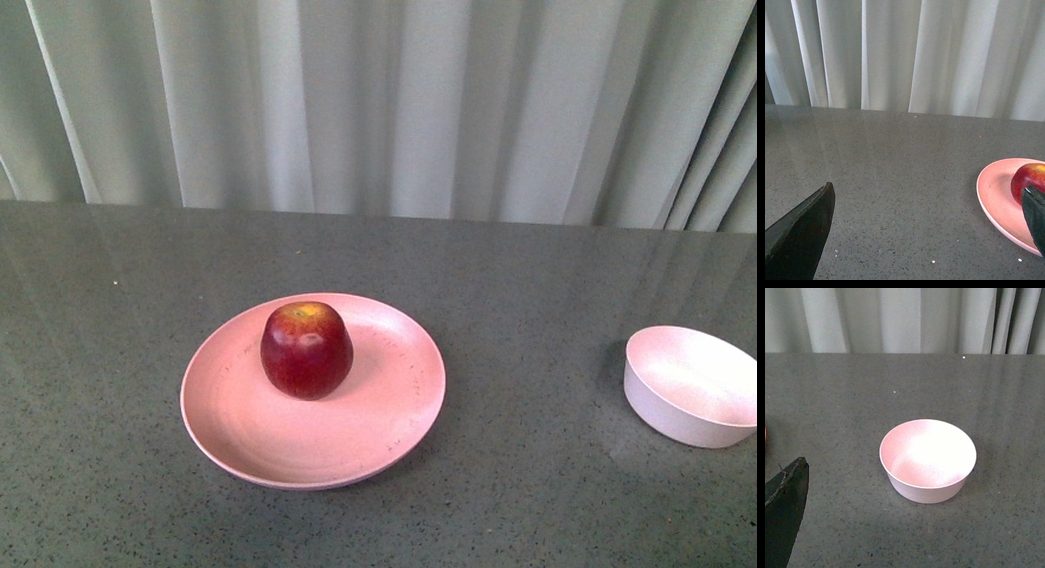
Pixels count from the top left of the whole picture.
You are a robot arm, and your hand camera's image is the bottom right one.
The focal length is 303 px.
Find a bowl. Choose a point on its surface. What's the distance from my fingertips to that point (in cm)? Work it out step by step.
Where the fingertips would meet: at (932, 465), depth ≈ 10.0 cm
Bowl: at (927, 461), depth ≈ 42.4 cm
Forward = object depth - fingertip depth = 42.4 - 10.0 = 32.4 cm
Right of the fingertips ≈ 1.9 cm
Down from the fingertips ≈ 6.7 cm
Total distance = √(forward² + right² + down²) = √(32.4² + 1.9² + 6.7²) = 33.1 cm
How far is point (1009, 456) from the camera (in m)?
0.432
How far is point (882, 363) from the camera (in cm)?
68.3
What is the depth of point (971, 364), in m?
0.683
